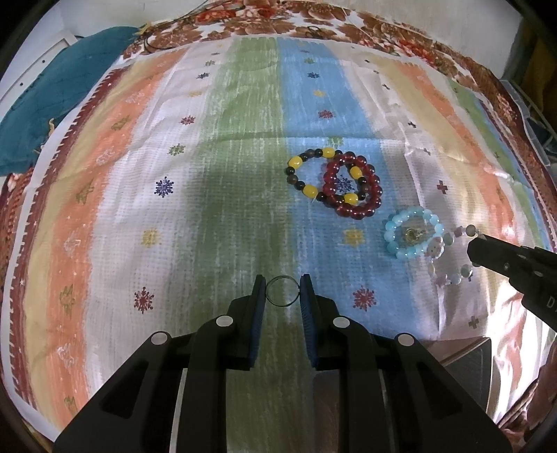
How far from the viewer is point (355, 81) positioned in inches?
11.79

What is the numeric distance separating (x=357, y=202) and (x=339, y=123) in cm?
11.9

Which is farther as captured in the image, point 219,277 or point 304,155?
point 304,155

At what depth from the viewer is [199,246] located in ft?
0.583

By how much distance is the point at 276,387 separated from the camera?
0.134 m

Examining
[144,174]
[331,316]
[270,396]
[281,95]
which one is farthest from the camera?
[281,95]

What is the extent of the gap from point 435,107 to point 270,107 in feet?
1.177

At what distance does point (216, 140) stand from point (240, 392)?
0.841 feet

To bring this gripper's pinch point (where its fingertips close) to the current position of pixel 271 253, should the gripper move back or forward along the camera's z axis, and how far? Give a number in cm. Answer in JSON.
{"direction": "forward", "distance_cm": 5.1}

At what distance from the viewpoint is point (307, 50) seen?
13.61 inches

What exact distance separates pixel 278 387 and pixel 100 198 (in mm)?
273

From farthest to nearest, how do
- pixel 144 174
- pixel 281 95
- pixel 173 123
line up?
pixel 281 95 > pixel 173 123 > pixel 144 174

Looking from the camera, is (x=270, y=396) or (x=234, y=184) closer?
(x=270, y=396)

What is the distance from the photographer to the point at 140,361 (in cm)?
5.1

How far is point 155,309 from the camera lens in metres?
0.149

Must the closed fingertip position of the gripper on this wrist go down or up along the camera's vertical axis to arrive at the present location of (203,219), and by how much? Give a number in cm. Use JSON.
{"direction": "up", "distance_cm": 4.4}

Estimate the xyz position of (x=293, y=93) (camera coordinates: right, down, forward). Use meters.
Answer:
(0.016, -0.203, 0.272)

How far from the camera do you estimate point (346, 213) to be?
0.197m

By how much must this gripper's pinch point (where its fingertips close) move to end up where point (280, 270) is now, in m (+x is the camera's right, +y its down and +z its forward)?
(-0.001, -0.001, 0.045)

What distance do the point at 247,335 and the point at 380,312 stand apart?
5.49 inches

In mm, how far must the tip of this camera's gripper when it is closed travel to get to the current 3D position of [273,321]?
46

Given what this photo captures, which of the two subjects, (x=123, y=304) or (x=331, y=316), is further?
(x=123, y=304)

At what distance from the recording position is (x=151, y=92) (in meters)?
0.269

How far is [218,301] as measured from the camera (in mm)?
159

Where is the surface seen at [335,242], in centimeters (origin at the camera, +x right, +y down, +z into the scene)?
(4.8, 1.1, 19.0)

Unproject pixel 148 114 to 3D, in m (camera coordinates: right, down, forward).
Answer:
(-0.205, -0.177, 0.246)

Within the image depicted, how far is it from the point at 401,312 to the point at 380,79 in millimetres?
414
